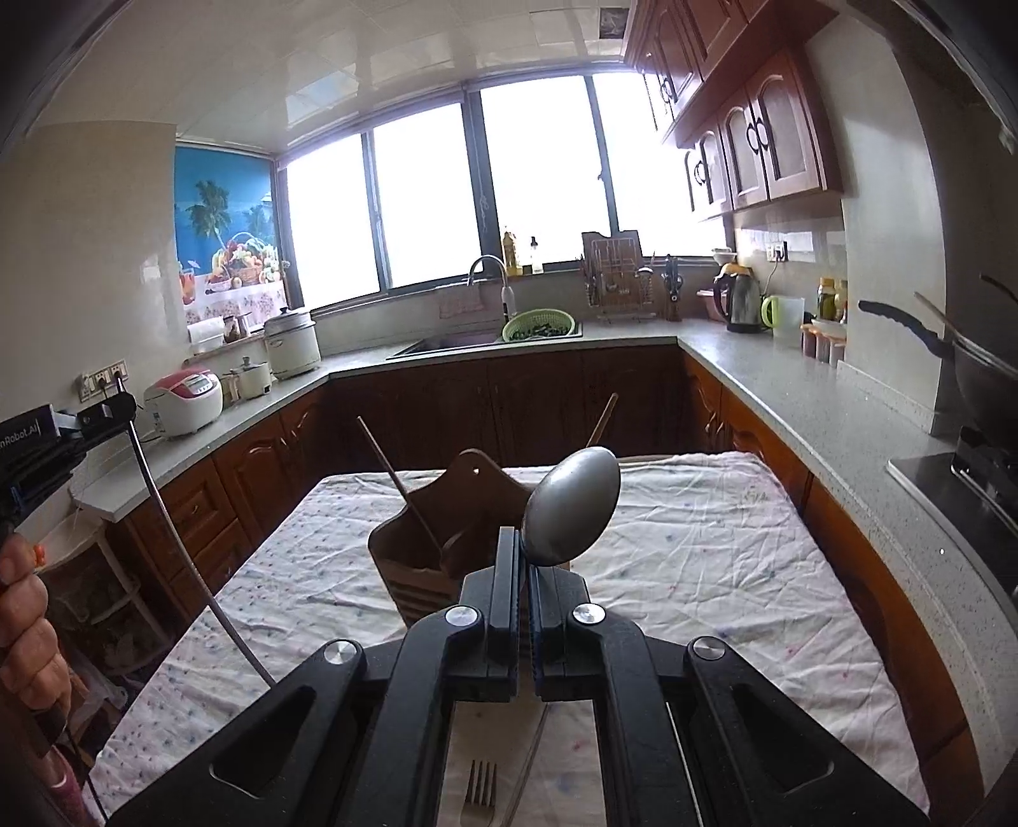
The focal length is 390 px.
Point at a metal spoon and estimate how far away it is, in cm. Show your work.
Pixel: (571, 506)
Edges: (539, 483), (602, 531)
Size in pixels = √((602 − 539)² + (531 − 483)²) = 79 px
True size ≈ 2.2 cm
Depth = focal length × true size ÷ size in pixels = 390 × 2.2 ÷ 79 = 10.9 cm
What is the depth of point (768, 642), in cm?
27.0
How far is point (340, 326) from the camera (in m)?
2.095
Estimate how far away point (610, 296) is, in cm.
163.3
